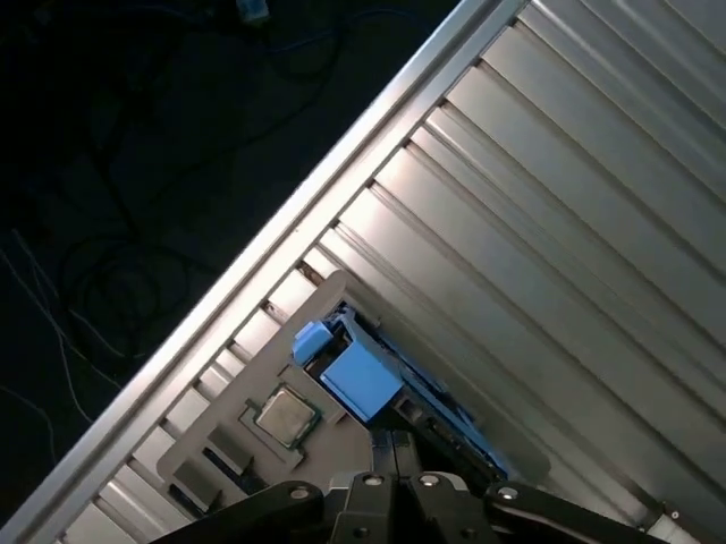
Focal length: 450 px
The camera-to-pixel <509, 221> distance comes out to 33.2 centimeters.
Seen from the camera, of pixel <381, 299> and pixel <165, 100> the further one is pixel <165, 100>.
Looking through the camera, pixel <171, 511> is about 33.8 centimeters away.
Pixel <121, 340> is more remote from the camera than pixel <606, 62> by 84.6 centimeters.
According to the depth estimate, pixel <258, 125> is 114.8 centimeters from the camera.
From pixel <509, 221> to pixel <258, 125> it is 96.5 centimeters.
